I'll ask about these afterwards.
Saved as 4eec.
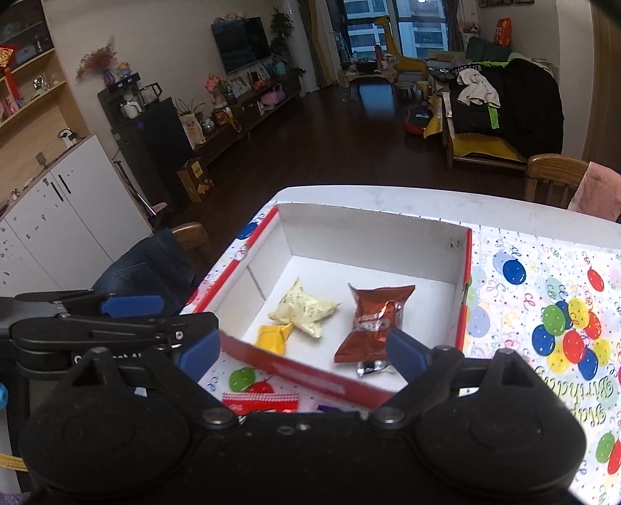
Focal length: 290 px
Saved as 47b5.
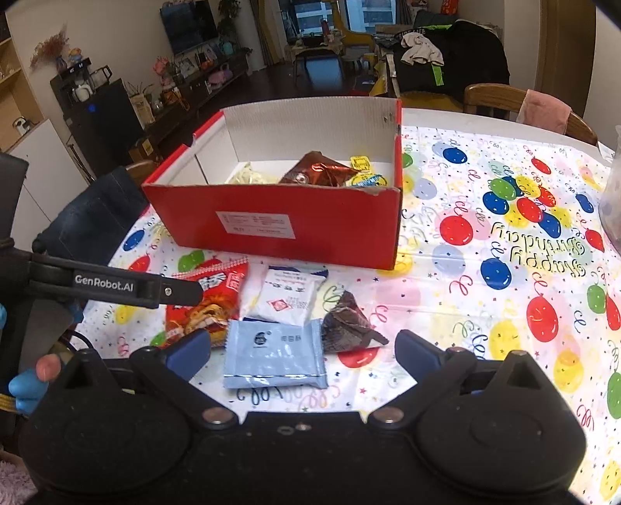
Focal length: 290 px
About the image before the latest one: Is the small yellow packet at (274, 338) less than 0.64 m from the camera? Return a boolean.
true

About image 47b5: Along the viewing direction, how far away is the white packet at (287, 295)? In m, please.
The depth is 0.276 m.

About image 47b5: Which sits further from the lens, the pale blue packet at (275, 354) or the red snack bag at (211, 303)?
The red snack bag is more distant.

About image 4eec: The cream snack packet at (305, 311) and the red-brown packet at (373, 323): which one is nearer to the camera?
I'd say the red-brown packet.

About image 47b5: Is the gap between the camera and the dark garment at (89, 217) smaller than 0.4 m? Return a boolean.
false

